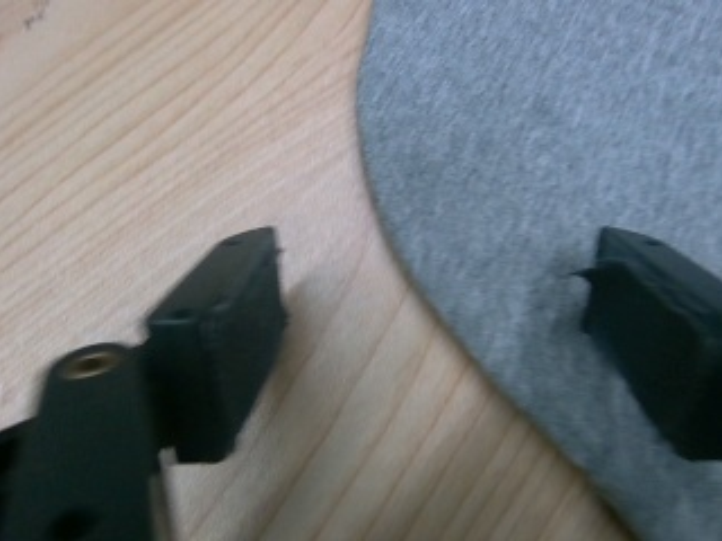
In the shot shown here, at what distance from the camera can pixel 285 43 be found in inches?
5.31

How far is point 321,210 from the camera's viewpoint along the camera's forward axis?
0.381 ft

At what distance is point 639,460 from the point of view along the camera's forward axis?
0.082 meters

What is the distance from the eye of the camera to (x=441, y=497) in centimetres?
9.3

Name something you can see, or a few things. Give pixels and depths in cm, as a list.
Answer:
- hat [655,125]: 10.5 cm

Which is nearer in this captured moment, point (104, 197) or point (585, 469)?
point (585, 469)

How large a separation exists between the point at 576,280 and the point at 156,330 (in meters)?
0.075

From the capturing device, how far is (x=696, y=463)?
0.265ft

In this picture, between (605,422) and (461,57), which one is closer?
(605,422)

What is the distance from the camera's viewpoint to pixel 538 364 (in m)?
0.089

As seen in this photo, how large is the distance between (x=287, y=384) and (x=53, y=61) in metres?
0.108

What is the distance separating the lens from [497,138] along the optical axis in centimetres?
10.6

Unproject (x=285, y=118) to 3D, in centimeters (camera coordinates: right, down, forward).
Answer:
(-1.9, -3.9, 12.6)

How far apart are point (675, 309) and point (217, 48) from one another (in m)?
0.127

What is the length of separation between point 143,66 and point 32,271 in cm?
6.0

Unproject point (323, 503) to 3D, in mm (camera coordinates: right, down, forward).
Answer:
(-7, 44, 94)

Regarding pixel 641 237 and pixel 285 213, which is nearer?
pixel 641 237

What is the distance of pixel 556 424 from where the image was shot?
3.68 inches
